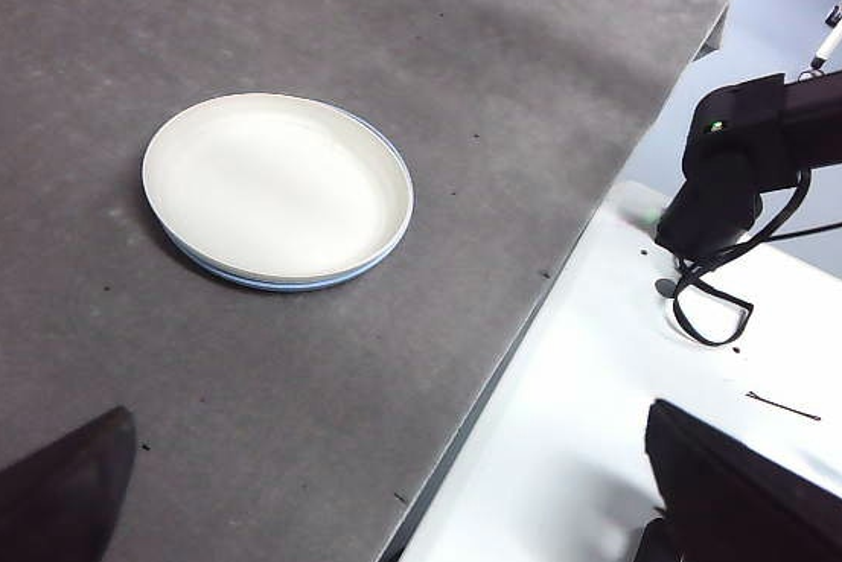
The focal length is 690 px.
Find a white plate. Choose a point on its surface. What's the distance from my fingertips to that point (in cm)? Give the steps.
Where the fingertips would meet: pixel (399, 422), depth: about 12.3 cm
White plate: pixel (276, 188), depth: about 55.7 cm
Forward = object depth - fingertip depth = 55.7 - 12.3 = 43.4 cm
Right of the fingertips: about -9.5 cm
Down from the fingertips: about -8.5 cm
Distance = sqrt(forward^2 + right^2 + down^2) = sqrt(43.4^2 + (-9.5)^2 + (-8.5)^2) = 45.2 cm
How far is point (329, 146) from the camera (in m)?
0.592
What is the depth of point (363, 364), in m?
0.482
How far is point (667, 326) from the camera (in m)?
0.540
